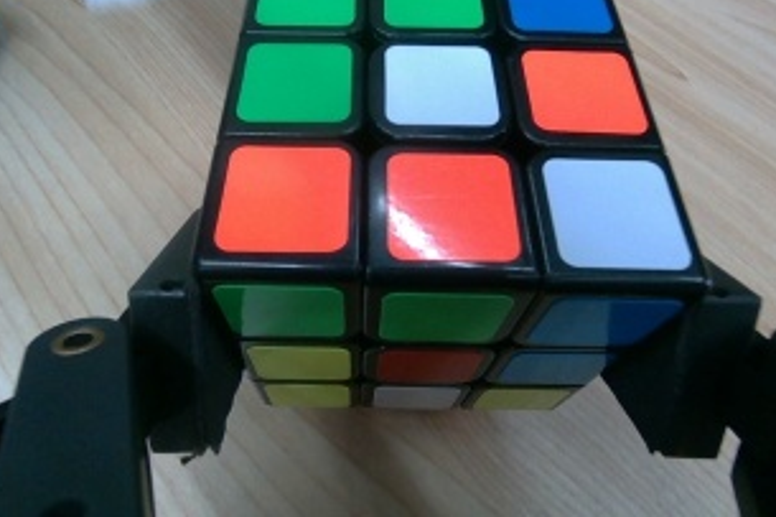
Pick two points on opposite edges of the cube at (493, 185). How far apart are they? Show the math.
Physical size ~ 5.0 cm
Edges: (207, 185), (675, 185)
Apparent size = 675 - 207 = 468 px
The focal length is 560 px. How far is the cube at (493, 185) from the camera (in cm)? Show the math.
Distance = focal length * physical size / apparent size = 560 * 5.0 / 468 = 6.0 cm
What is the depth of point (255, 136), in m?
0.06
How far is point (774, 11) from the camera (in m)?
0.22
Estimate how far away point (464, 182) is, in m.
0.06
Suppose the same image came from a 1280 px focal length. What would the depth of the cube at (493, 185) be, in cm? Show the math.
Distance = focal length * physical size / apparent size = 1280 * 5.0 / 468 = 13.7 cm
